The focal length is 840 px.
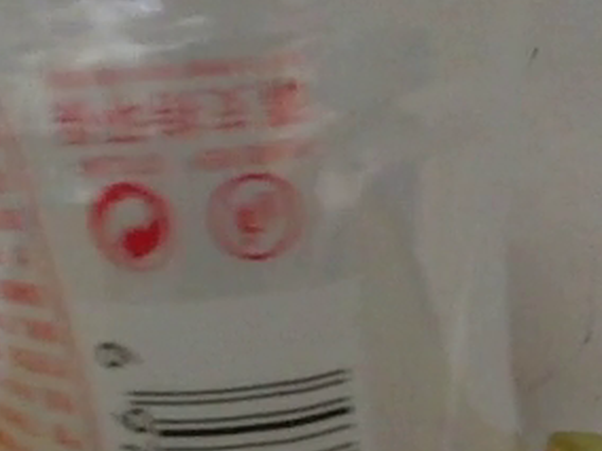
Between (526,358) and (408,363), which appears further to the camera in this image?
(526,358)

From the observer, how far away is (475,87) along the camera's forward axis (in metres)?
0.111

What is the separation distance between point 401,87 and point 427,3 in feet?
0.039

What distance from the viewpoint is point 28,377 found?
0.073m

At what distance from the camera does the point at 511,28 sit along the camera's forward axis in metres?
0.110

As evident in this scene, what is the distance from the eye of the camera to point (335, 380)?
70 millimetres

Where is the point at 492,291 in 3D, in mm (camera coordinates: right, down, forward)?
(26, 9, 115)

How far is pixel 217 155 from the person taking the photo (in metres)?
0.067

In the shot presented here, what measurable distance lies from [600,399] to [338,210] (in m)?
0.068

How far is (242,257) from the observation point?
0.223 ft

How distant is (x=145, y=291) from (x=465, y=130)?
0.192ft

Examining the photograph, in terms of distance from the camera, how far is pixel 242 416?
0.225ft

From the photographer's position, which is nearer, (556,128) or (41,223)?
(41,223)

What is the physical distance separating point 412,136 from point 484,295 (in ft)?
0.079

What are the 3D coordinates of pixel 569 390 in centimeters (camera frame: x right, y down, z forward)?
(3.7, 2.3, 11.9)

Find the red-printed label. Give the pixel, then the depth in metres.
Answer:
[232,308], 0.068 metres

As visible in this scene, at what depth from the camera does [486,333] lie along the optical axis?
0.377 feet

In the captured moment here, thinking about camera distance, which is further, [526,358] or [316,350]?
[526,358]
